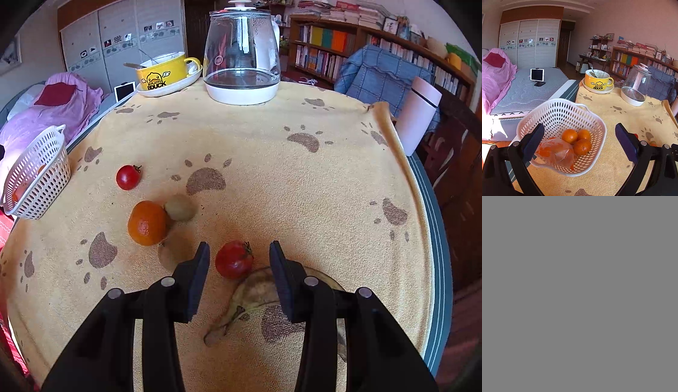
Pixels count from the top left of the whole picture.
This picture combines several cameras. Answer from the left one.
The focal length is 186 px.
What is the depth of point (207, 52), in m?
0.268
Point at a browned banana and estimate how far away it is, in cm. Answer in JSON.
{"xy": [256, 292], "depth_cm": 11.5}
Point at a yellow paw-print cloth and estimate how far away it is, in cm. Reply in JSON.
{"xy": [271, 187], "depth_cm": 19.3}
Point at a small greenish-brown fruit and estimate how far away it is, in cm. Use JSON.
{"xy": [180, 207], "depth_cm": 15.8}
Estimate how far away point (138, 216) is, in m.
0.137
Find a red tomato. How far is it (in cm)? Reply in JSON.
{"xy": [234, 263], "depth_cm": 12.7}
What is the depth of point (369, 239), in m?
0.153
